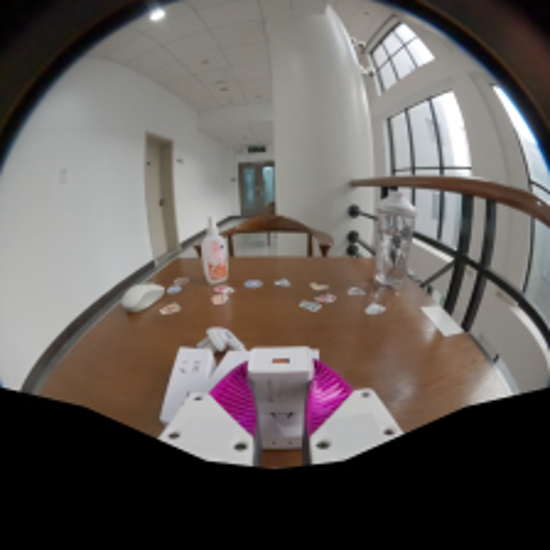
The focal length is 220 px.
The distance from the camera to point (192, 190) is 4.06 metres.
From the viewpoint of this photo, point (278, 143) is 1.41 metres away.
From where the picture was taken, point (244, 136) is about 5.14 metres away.
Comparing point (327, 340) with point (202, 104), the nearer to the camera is point (327, 340).
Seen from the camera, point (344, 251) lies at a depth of 1.50 metres.
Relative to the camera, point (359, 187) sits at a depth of 1.35 metres.
